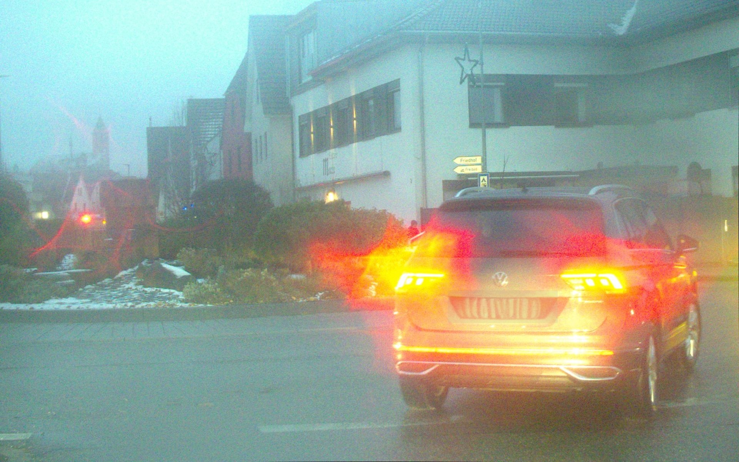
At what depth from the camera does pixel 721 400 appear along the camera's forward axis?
10280mm

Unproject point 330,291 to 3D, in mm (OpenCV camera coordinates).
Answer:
(-519, 914, 18681)

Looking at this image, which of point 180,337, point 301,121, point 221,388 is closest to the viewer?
point 221,388

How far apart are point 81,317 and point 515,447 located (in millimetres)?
9561

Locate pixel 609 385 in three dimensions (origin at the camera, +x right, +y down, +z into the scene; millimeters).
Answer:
(1531, 997, 8333)

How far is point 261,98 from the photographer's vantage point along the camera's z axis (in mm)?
67788

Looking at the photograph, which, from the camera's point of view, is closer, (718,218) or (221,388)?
(221,388)

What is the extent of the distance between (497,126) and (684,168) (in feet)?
20.0

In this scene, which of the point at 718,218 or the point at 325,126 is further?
the point at 325,126

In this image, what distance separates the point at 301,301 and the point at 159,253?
5.44 m

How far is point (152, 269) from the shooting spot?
19.8m

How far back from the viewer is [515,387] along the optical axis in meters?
8.47

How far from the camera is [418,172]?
42.8 meters

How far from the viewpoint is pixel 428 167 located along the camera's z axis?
4207 cm

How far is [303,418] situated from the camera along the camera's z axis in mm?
9423

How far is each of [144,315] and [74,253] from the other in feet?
25.6

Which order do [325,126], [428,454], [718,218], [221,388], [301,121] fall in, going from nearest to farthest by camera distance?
[428,454]
[221,388]
[718,218]
[325,126]
[301,121]

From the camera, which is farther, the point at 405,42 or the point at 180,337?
the point at 405,42

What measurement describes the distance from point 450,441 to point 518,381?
604 millimetres

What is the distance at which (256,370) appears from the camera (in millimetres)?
12106

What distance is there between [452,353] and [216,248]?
1299cm

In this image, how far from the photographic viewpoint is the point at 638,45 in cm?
4385

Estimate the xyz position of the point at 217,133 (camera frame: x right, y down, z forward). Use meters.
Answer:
(-7.75, -4.78, 68.31)
